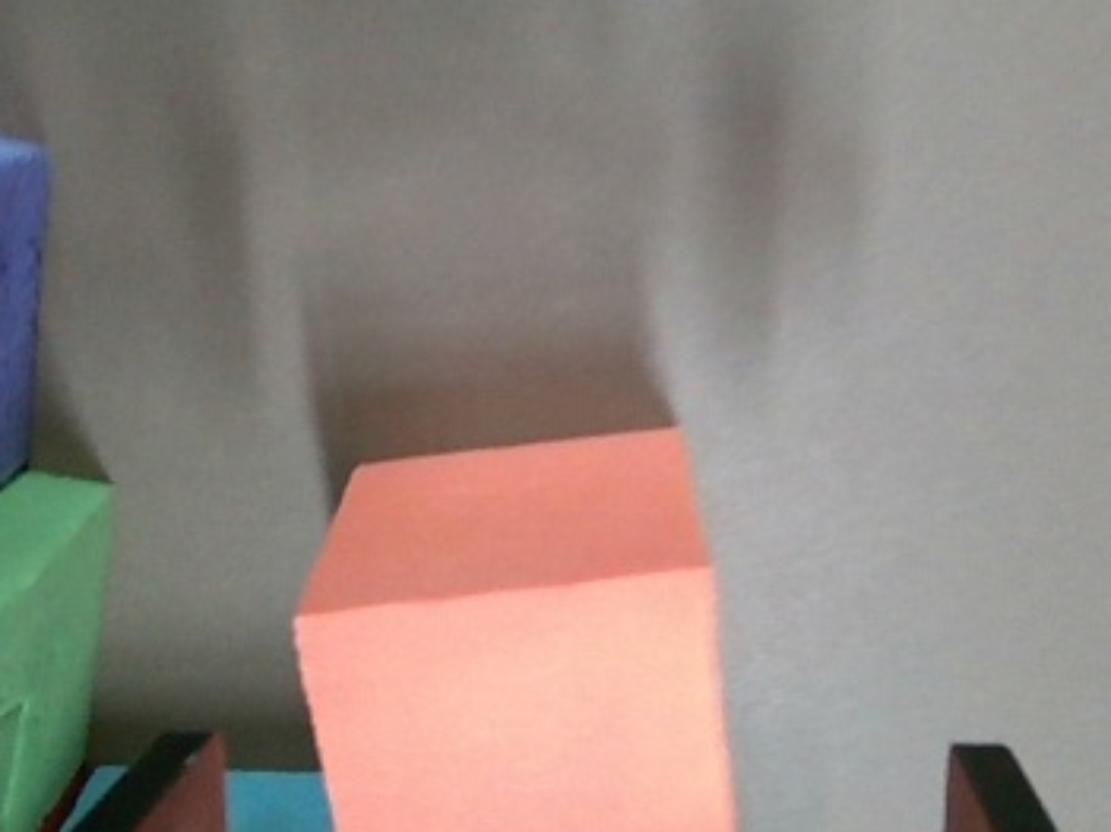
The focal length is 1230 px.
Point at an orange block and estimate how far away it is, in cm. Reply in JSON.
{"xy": [511, 605], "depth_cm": 16.1}
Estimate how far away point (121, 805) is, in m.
0.130
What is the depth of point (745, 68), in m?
0.214
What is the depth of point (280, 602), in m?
0.235
